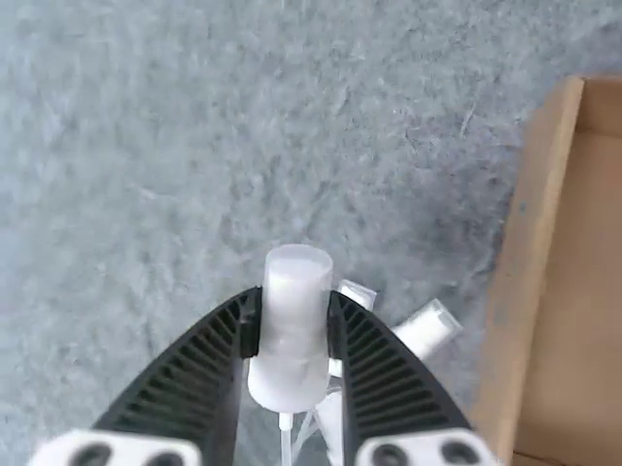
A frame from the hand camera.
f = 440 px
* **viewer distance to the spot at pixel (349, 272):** 24.6 centimetres.
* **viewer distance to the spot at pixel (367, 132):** 25.3 centimetres.
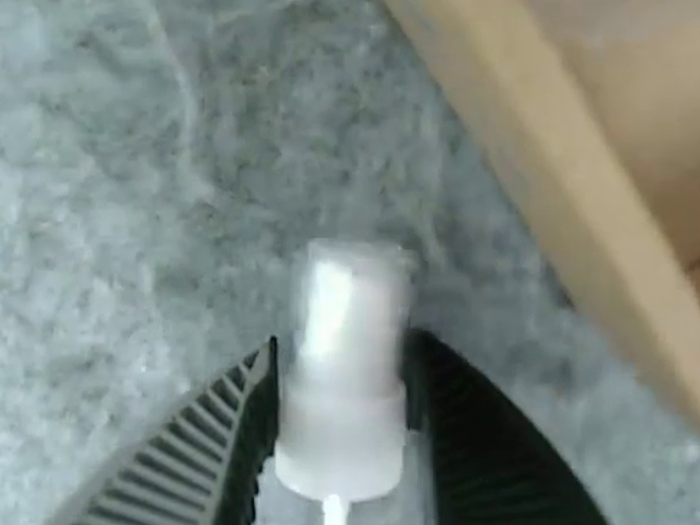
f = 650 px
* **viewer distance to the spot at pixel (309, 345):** 11.8 centimetres.
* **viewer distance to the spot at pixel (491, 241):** 12.1 centimetres.
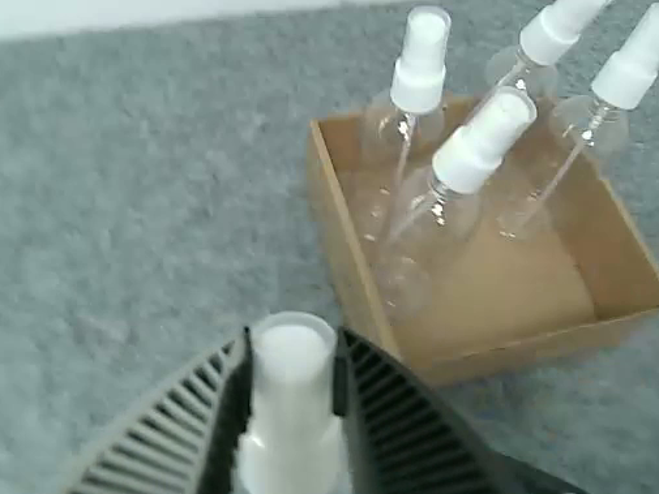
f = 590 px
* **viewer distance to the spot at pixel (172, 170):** 37.3 centimetres.
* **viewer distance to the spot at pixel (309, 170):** 37.3 centimetres.
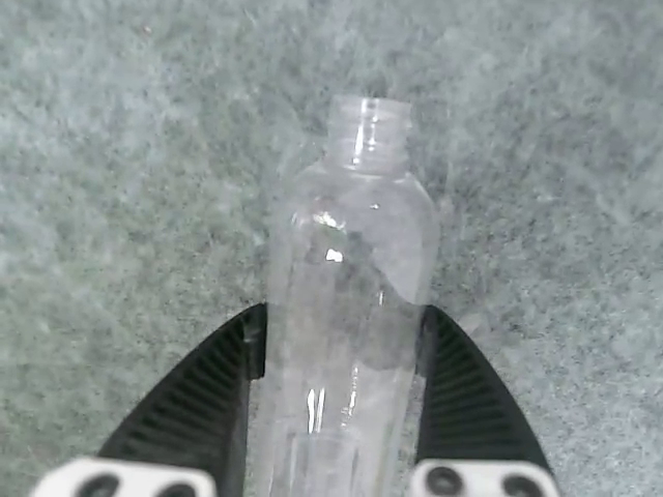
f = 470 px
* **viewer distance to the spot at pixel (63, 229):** 13.0 centimetres.
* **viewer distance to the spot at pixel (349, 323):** 13.5 centimetres.
